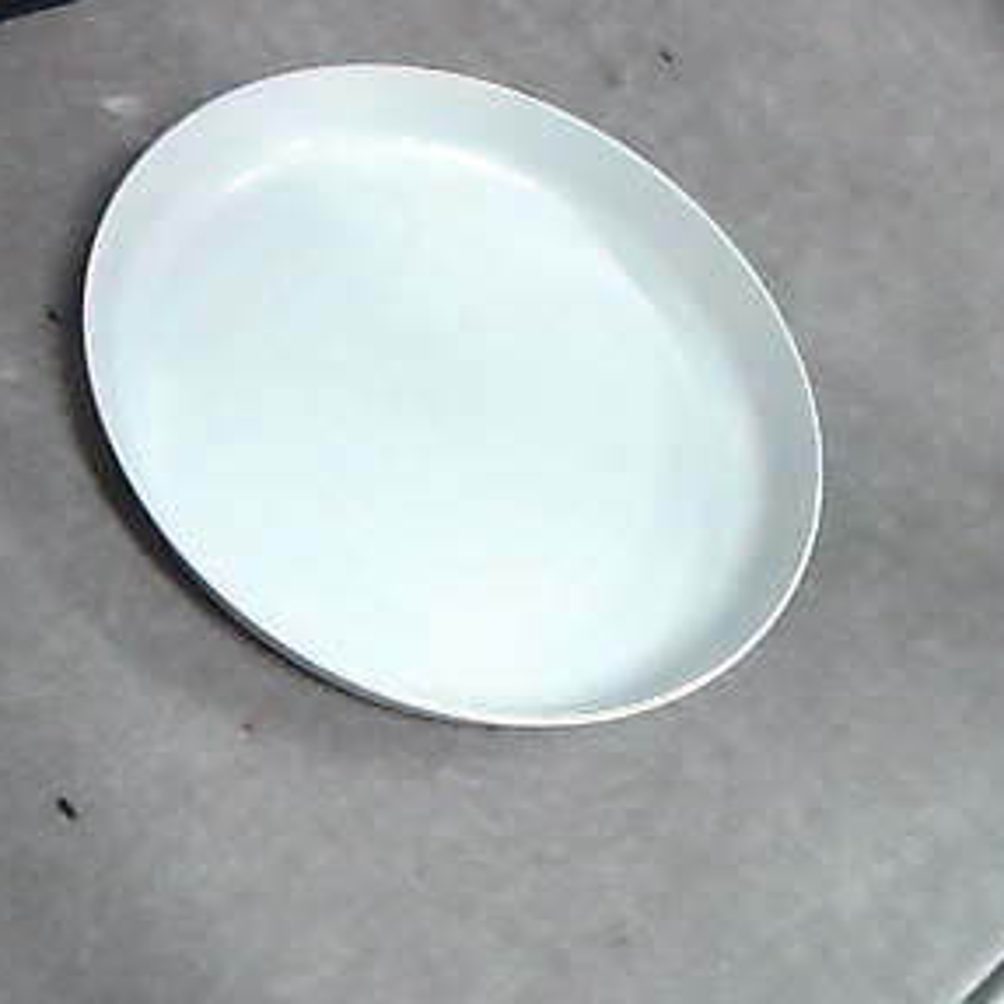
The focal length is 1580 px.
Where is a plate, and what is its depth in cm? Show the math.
Pixel: (449, 390)
Endpoints: (178, 122), (727, 671)
Apparent size = sqrt((727 - 178)**2 + (671 - 122)**2) = 776 px
Real size ~ 18.8 cm
Distance = focal length * real size / apparent size = 1580 * 18.8 / 776 = 38.3 cm
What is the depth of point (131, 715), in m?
0.34
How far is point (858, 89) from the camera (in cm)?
50.5
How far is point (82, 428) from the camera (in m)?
0.36
